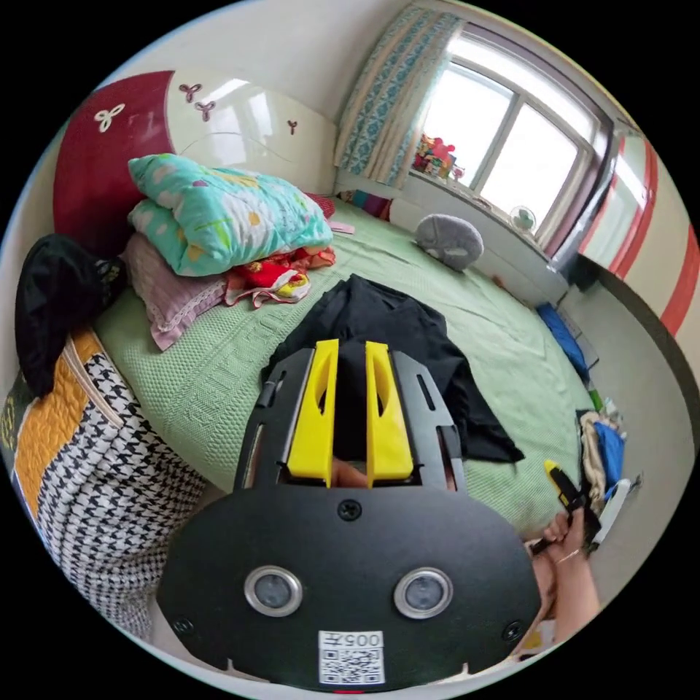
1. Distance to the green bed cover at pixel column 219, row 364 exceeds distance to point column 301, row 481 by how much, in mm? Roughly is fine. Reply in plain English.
That's about 230 mm.
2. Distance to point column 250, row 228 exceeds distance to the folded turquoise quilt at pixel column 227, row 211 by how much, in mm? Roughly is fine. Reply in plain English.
That's about 53 mm.
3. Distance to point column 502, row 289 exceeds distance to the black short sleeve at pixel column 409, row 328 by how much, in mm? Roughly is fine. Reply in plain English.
That's about 910 mm.
